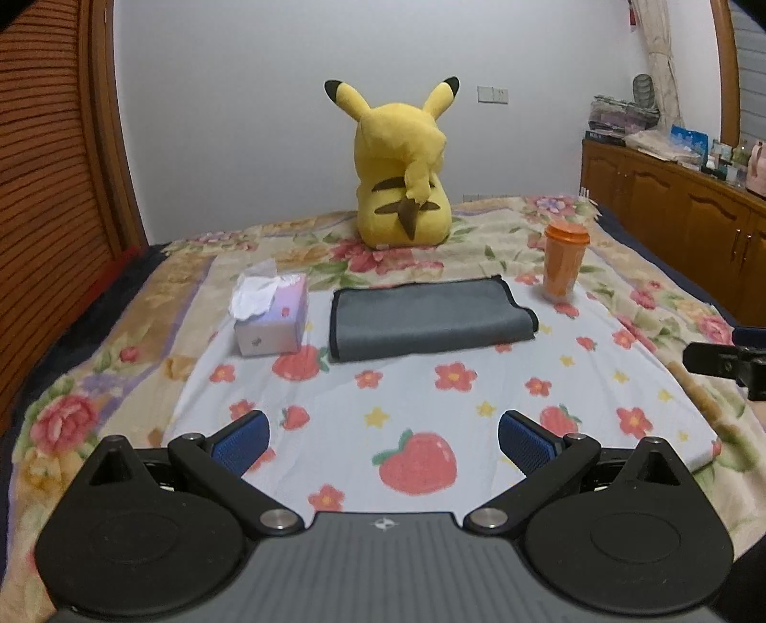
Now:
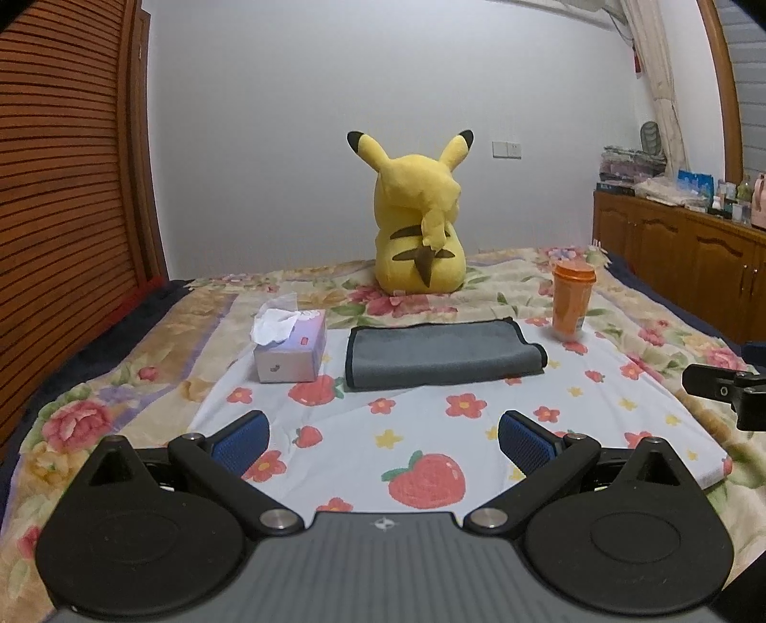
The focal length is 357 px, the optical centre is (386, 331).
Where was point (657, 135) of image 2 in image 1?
[651, 88]
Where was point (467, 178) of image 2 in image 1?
[451, 123]
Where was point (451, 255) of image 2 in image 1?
[436, 207]
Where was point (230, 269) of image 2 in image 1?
[207, 224]
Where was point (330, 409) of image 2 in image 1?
[315, 385]
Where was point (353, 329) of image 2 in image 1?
[336, 293]
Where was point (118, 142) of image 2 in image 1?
[82, 113]
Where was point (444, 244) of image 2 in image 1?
[429, 196]
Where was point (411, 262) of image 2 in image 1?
[394, 215]
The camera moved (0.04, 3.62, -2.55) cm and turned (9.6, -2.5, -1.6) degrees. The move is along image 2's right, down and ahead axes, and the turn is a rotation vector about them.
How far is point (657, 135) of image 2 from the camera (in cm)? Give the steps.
Match in image 1: (651, 88)
Lens distortion: too large to triangulate
Estimated depth ≈ 139.3 cm
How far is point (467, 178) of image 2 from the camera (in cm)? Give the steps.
Match in image 1: (451, 123)
Lens distortion: too large to triangulate
Estimated depth ≈ 172.7 cm
